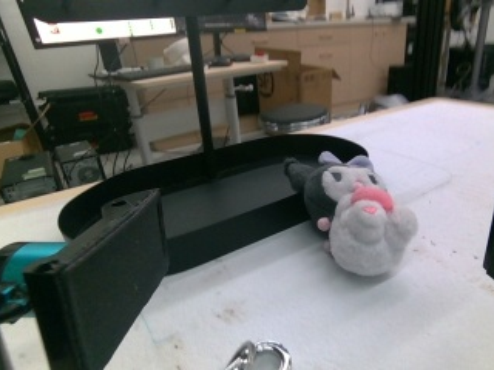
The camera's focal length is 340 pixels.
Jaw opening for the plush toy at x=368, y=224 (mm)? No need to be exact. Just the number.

54

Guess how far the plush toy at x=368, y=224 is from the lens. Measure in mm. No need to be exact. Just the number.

197

